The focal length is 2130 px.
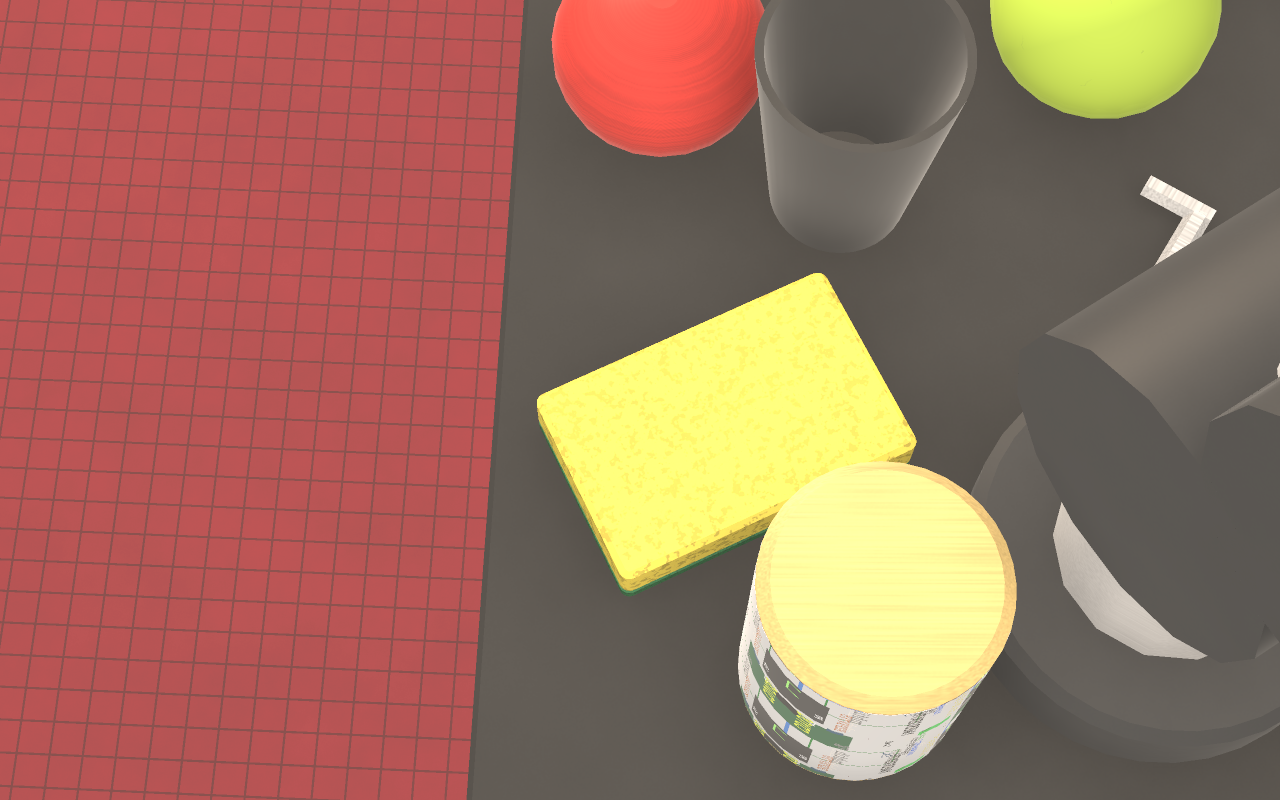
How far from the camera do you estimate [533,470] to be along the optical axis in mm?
724

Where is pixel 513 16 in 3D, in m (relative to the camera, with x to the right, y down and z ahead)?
(-0.090, -0.271, 1.505)

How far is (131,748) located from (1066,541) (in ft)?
2.680

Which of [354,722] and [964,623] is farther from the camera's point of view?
[354,722]

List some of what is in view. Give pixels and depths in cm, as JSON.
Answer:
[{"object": "cup", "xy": [857, 99], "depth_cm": 74.6}]

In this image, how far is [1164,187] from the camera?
75.3 centimetres

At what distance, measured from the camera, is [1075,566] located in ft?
2.153

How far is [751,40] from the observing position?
2.357ft

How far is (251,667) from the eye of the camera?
1.341 m

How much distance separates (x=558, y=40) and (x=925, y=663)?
26.3 centimetres

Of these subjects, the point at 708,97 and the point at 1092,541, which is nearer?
the point at 1092,541

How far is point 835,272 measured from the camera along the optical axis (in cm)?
75.0

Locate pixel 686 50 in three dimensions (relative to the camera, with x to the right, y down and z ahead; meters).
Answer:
(0.015, -0.116, 0.706)

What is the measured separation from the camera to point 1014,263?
2.465ft

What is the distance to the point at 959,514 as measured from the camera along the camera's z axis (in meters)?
0.604

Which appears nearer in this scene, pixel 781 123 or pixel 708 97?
pixel 781 123

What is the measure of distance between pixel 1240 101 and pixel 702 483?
9.94 inches

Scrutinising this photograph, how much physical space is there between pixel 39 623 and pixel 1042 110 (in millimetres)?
821
